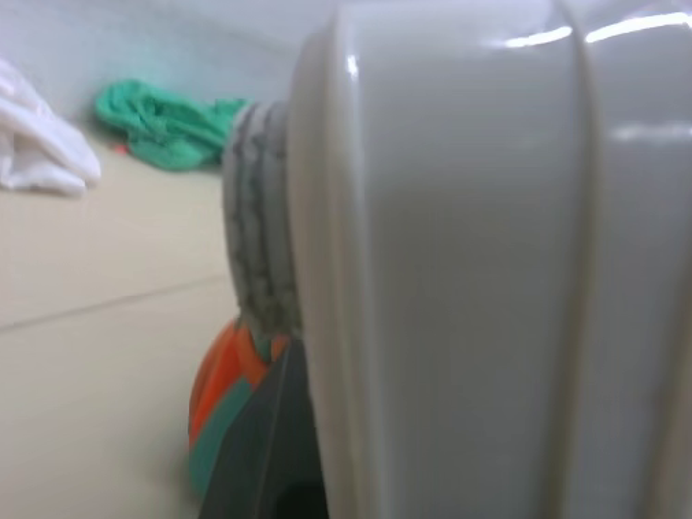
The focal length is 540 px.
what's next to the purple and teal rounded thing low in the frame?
It's orange and teal, not purple; a dark piece is beside it
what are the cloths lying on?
Pale tiled floor
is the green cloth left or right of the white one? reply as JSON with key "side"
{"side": "right"}
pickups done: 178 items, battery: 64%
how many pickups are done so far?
178 items have been picked up so far.
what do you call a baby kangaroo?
A joey
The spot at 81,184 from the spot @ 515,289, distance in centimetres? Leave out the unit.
59.2
